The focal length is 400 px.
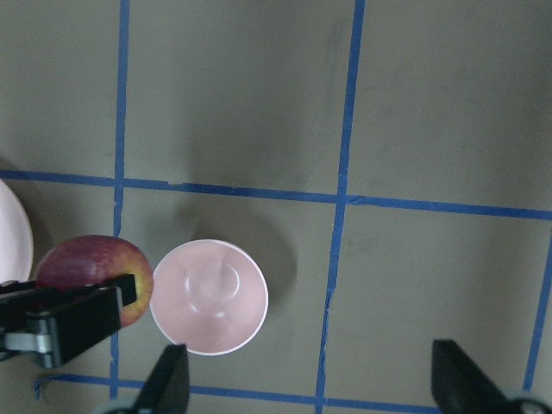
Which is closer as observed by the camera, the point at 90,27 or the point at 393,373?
the point at 90,27

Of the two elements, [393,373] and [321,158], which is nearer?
[321,158]

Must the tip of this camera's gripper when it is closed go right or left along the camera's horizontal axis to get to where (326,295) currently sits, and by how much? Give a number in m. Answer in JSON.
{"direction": "right", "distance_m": 0.043}

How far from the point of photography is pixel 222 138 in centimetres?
43.0

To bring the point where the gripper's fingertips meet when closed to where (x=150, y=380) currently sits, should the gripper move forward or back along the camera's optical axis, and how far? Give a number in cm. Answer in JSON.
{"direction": "back", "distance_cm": 4.1}

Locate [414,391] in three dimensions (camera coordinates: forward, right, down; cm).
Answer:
(46.4, 15.9, 21.2)

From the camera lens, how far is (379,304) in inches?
17.73

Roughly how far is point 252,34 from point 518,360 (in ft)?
1.533

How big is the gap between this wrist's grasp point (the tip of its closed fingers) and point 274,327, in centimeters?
31.0

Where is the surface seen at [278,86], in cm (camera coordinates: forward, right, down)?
(42.1, 0.1, -12.8)

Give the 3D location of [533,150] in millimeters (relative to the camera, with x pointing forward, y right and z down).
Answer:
(423, 272, -61)

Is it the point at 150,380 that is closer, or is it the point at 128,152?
the point at 150,380

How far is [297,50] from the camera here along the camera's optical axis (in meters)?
0.415

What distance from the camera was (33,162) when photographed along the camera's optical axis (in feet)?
1.434

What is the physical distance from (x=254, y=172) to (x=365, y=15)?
19.8cm

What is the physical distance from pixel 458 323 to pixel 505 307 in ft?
0.180

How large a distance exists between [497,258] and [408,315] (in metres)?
0.115

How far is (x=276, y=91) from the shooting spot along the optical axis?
42.1 centimetres

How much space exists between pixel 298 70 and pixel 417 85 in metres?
0.124

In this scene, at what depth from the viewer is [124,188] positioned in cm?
44.0

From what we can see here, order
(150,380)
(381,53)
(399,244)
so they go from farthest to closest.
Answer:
(399,244) → (381,53) → (150,380)

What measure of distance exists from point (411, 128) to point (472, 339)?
0.812ft

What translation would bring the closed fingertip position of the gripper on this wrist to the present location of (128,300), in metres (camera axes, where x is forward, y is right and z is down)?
(0.135, -0.122, 0.010)

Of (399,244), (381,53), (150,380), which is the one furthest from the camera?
(399,244)

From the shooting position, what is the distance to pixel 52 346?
22.0 cm

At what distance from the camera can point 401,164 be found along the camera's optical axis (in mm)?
429

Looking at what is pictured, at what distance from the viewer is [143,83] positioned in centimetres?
42.3
